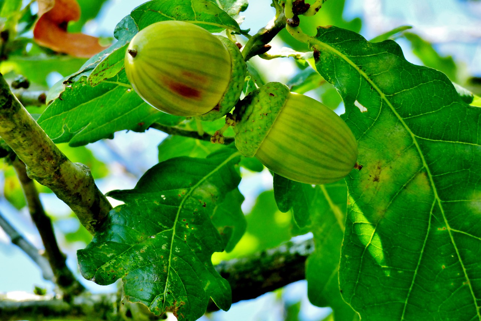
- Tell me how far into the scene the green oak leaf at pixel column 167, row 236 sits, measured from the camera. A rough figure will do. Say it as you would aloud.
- Seventeen centimetres.
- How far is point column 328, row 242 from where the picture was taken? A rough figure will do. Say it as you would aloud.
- Twenty-two centimetres.
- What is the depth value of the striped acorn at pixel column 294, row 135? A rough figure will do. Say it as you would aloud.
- Sixteen centimetres.
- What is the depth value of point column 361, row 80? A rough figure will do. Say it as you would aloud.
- Seventeen centimetres.
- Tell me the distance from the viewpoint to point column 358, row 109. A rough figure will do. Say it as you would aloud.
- Seventeen centimetres.
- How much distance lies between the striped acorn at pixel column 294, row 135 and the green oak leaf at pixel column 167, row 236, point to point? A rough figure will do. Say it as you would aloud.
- Four centimetres.
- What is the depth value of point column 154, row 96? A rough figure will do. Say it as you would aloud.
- Fifteen centimetres.
